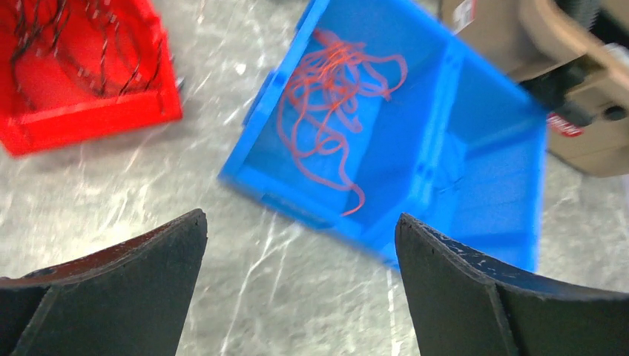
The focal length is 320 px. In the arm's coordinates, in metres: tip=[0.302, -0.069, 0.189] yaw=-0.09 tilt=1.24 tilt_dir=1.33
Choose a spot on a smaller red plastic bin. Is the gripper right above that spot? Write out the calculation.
Smaller red plastic bin: pixel (88, 85)
Where the gripper would land: (229, 251)
Gap right in the image ≈ -0.138 m
Gap up in the image ≈ 0.132 m
Image right, in the arm's axes = (cos(yaw), sin(yaw)) = (cos(-0.09), sin(-0.09)) = (0.996, -0.090)
Image up, in the arm's axes = (-sin(yaw), cos(yaw)) = (0.090, 0.996)
Move = gap right × image right + gap up × image up = -0.138 × (0.996, -0.090) + 0.132 × (0.090, 0.996) = (-0.126, 0.144) m
New position = tip + move = (0.302, -0.069) + (-0.126, 0.144) = (0.176, 0.075) m
Distance to move = √((-0.126)² + 0.144²) = 0.191 m
Lined up (within 0.02 m)? 0.191 ≥ 0.02, so no
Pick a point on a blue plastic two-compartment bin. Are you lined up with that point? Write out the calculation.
Blue plastic two-compartment bin: pixel (468, 167)
Where the gripper would land: (229, 251)
Gap right in the image ≈ 0.312 m
Gap up in the image ≈ 0.130 m
Image right, in the arm's axes = (cos(yaw), sin(yaw)) = (cos(-0.09), sin(-0.09)) = (0.996, -0.090)
Image up, in the arm's axes = (-sin(yaw), cos(yaw)) = (0.090, 0.996)
Move = gap right × image right + gap up × image up = 0.312 × (0.996, -0.090) + 0.130 × (0.090, 0.996) = (0.322, 0.101) m
New position = tip + move = (0.302, -0.069) + (0.322, 0.101) = (0.624, 0.032) m
Distance to move = √(0.322² + 0.101²) = 0.337 m
Lined up (within 0.02 m)? 0.337 ≥ 0.02, so no
